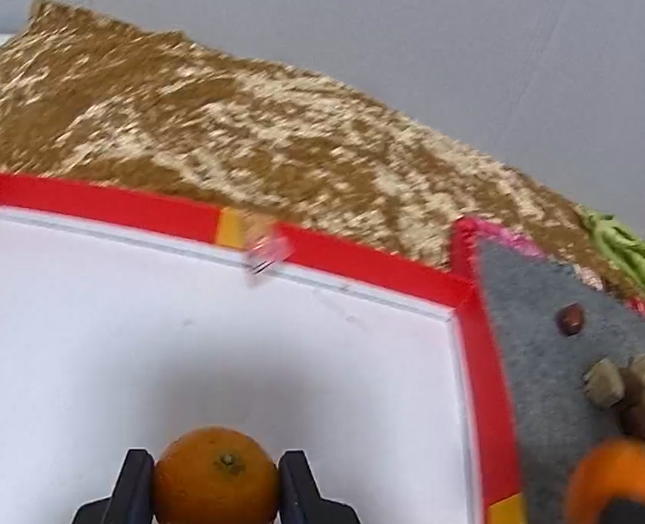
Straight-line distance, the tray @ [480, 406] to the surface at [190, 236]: 14.3 cm.
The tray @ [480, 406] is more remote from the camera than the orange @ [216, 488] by 9.4 cm.
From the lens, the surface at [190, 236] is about 19.9 cm away.
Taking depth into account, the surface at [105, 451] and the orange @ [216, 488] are 6.2 cm apart.
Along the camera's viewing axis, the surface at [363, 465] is 16.2 cm out.
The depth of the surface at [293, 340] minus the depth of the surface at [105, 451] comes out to 5.7 cm.
